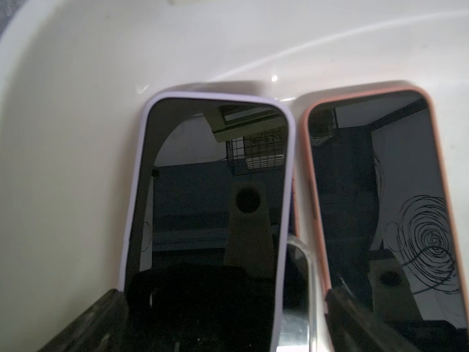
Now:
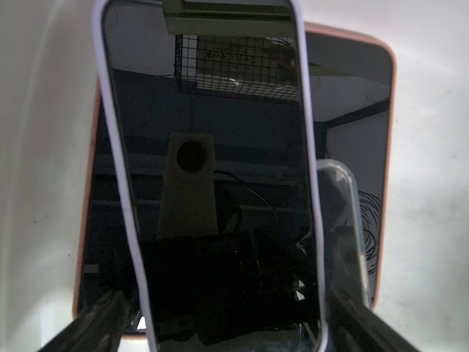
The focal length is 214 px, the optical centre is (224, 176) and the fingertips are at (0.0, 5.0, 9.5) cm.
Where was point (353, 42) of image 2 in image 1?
[377, 94]
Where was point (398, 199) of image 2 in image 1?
out of view
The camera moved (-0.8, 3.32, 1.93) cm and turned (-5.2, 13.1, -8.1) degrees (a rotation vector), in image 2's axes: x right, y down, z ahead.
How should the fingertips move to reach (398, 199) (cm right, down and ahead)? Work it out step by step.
Match in image 1: out of view, so can't triangulate
Estimated depth ≈ 13.3 cm
Right of the camera = (x - centre x) · depth / focal length = (398 - 224) · 13.3 / 214 = 10.8 cm
Down from the camera = (y - centre y) · depth / focal length = (199 - 176) · 13.3 / 214 = 1.4 cm
From the fingertips = (right, down, depth) - fingertips = (10.8, 1.4, 13.3) - (0.0, 5.0, 9.5) = (10.8, -3.6, 3.8) cm
Between the fingers? no
